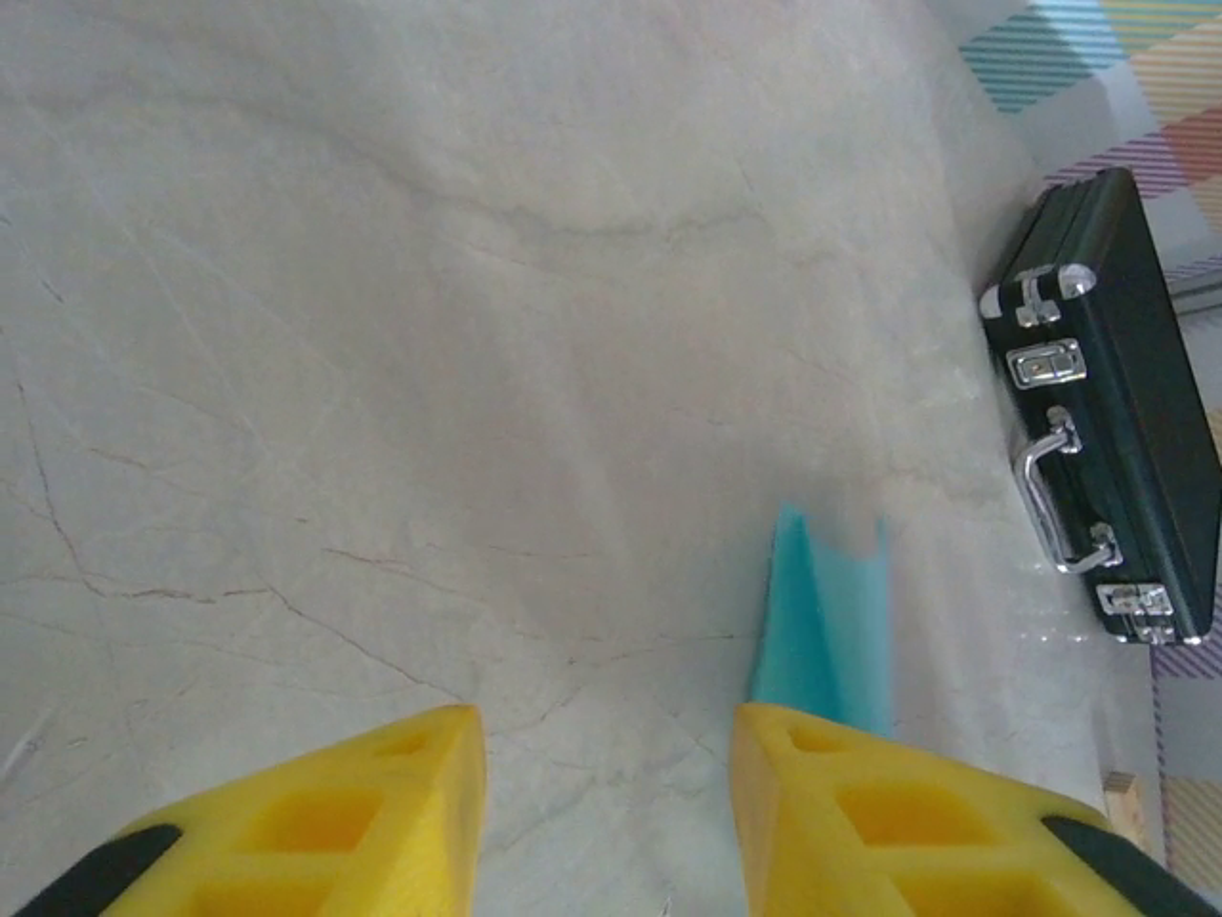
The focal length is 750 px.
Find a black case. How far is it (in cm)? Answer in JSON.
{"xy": [1117, 472], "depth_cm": 48.4}
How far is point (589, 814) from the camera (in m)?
0.225
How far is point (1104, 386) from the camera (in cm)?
45.8
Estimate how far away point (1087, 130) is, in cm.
59.1
